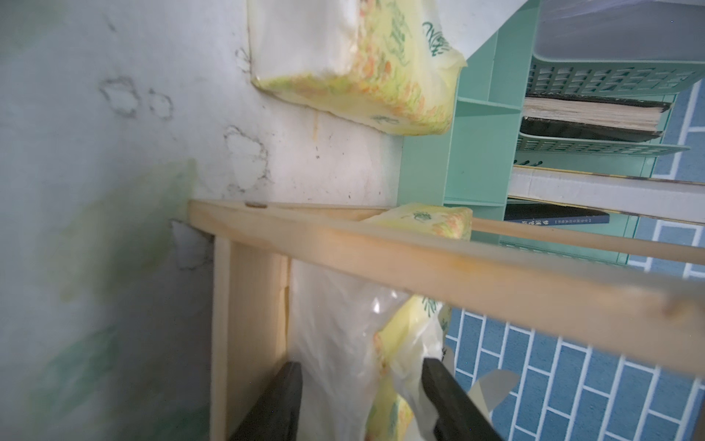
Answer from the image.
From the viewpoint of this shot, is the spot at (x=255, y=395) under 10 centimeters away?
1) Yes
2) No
1)

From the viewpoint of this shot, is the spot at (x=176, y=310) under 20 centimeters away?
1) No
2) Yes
2)

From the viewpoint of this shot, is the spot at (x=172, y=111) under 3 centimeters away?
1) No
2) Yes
1)

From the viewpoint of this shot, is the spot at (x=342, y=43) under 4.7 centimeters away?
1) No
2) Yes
1)

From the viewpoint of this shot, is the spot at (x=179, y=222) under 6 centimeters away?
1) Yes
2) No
2)

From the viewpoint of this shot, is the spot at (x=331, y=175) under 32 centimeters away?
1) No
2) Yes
2)

